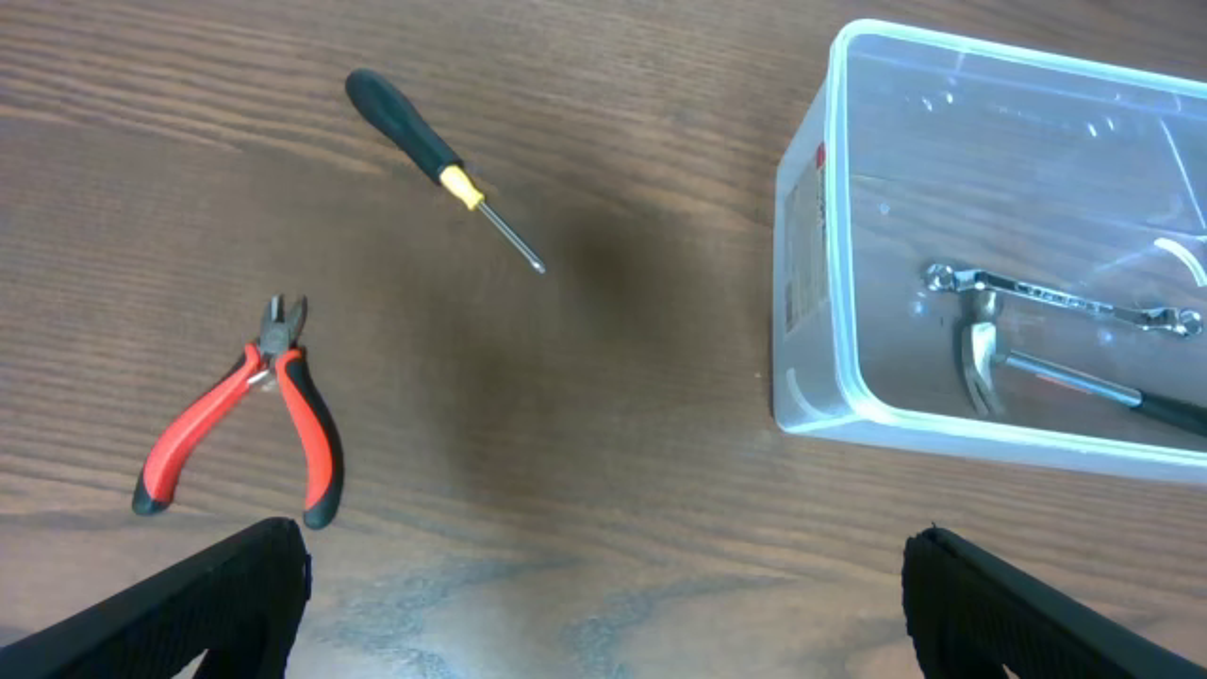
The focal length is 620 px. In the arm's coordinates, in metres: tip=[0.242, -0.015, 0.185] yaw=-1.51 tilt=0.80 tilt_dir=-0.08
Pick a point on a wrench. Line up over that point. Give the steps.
Wrench: pixel (1057, 298)
Where the gripper would land: (542, 555)
Offset right in the image ≈ 0.295 m
Offset up in the image ≈ 0.143 m
Image right, in the arm's axes = (cos(yaw), sin(yaw)) = (cos(-1.51), sin(-1.51)) = (0.061, -0.998)
Image up, in the arm's axes = (-sin(yaw), cos(yaw)) = (0.998, 0.061)
Move = offset right × image right + offset up × image up = 0.295 × (0.061, -0.998) + 0.143 × (0.998, 0.061) = (0.161, -0.286) m
Goal = tip + move = (0.242, -0.015) + (0.161, -0.286) = (0.403, -0.301) m
Length of the move = √(0.161² + (-0.286)²) = 0.328 m
Lined up already (within 0.02 m)? 0.328 ≥ 0.02, so no
